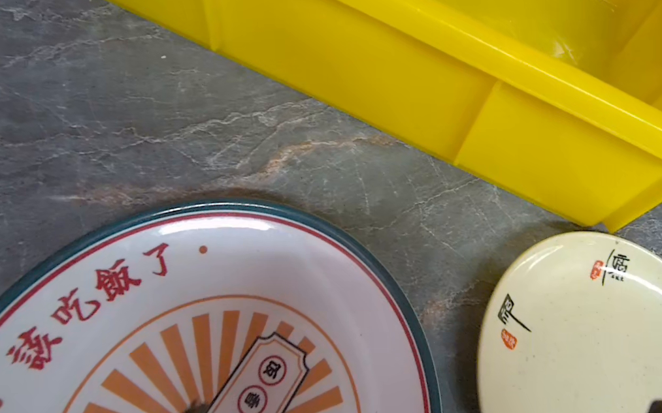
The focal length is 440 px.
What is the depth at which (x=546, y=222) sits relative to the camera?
0.805 feet

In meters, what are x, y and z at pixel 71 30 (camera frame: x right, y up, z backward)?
(-0.141, 0.094, -0.281)

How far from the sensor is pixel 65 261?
8.07 inches

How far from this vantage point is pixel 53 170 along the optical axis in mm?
244

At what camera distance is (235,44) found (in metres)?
0.259

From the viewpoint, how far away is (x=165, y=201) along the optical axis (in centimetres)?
23.9

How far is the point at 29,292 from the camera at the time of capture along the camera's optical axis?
0.659 ft

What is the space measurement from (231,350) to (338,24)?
0.469ft

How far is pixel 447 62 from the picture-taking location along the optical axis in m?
0.189

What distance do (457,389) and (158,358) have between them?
0.129 metres

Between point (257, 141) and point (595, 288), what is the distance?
0.203 metres

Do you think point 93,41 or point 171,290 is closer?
point 171,290

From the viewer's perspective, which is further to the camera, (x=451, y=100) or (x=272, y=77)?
(x=272, y=77)

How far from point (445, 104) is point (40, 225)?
0.192 meters

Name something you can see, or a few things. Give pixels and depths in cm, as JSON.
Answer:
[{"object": "sunburst plate", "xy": [110, 305], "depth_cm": 20.9}]

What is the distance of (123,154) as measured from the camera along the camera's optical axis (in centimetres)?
24.9

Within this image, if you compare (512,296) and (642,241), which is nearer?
(512,296)

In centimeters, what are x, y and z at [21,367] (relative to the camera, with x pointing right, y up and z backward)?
(-11.0, -5.4, -19.6)
